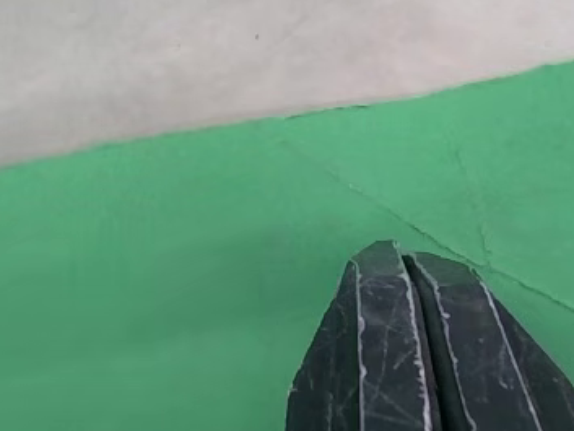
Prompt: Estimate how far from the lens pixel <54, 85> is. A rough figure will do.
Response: 15 centimeters

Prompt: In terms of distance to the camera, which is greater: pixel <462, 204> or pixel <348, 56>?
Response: Pixel <348, 56>

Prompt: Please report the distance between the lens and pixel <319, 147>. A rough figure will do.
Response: 12 centimeters

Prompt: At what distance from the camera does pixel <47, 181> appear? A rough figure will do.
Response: 14 centimeters

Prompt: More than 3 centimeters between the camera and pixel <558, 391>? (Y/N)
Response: Y

